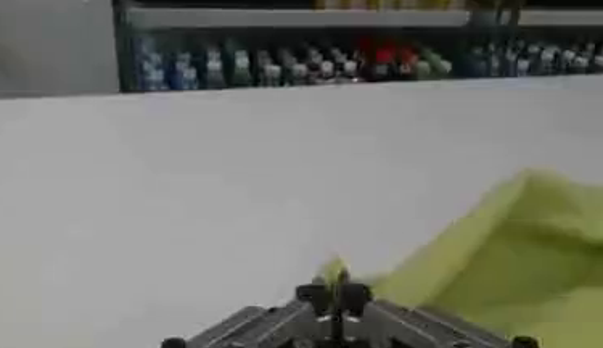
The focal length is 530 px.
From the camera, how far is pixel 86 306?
286 mm

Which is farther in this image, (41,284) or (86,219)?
(86,219)

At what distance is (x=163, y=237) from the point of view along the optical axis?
343mm

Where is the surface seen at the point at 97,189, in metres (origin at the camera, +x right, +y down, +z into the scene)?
(-0.150, 0.011, 0.389)

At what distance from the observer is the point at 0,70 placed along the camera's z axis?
67.36 inches

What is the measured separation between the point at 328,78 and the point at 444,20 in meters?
0.351

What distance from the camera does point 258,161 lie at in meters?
0.443

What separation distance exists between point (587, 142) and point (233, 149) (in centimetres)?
34.7

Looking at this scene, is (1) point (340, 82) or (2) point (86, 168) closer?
(2) point (86, 168)

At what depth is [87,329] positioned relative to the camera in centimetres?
27.1

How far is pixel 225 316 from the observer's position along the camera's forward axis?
28.5 centimetres

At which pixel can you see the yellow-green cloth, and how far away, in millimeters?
(539, 277), 311 millimeters

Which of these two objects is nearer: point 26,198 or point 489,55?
point 26,198

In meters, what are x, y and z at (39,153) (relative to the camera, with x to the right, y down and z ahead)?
(-0.215, -0.017, 0.433)

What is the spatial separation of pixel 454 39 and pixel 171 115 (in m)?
1.234

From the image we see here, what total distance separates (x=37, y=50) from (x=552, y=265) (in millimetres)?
1781

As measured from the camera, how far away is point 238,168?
0.433 m

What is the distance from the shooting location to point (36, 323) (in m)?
0.273
